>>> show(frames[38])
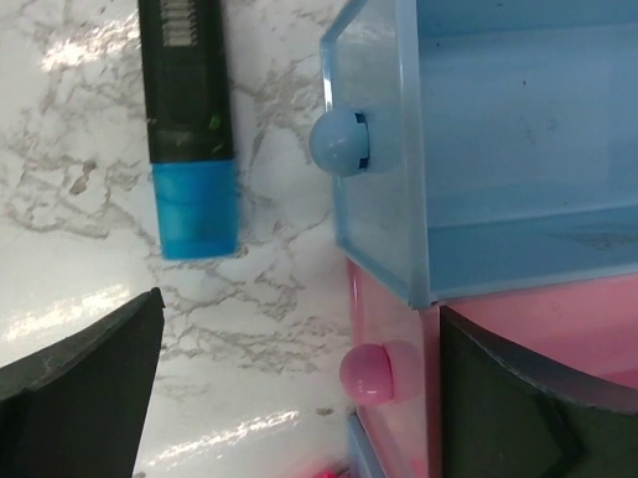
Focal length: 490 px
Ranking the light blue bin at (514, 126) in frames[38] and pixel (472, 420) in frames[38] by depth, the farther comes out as the light blue bin at (514, 126) in frames[38].
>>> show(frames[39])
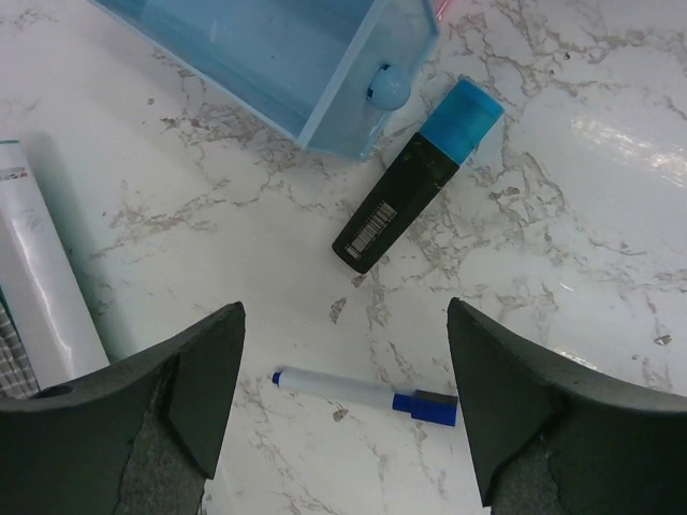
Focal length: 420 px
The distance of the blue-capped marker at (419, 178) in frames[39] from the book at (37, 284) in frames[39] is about 226 millimetres.
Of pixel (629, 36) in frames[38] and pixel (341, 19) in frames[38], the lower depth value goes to pixel (341, 19) in frames[38].
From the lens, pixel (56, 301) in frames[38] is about 168 millimetres away.
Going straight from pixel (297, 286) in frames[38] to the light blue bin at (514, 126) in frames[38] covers 100 millimetres.
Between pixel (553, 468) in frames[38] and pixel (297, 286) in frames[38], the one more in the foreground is pixel (553, 468) in frames[38].
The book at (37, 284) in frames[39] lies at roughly 244 millimetres from the camera.
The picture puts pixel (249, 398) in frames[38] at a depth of 190 millimetres.
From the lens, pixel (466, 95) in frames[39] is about 193 millimetres away.
